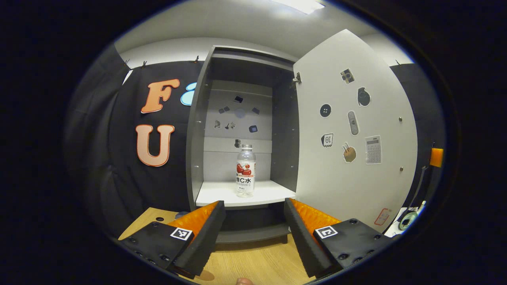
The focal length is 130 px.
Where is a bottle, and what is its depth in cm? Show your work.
Location: (245, 171)
Opposite edges: (235, 171), (255, 171)
Size in pixels = 255 - 235 = 20 px
Physical size ~ 6.4 cm
Depth = focal length * physical size / size in pixels = 130 * 6.4 / 20 = 41.6 cm
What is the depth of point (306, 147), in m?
0.391
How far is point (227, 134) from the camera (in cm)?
66.2
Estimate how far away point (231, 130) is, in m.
0.669
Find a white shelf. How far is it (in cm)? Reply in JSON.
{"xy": [216, 194], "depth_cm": 42.4}
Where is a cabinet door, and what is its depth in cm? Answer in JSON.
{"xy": [352, 130], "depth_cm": 21.9}
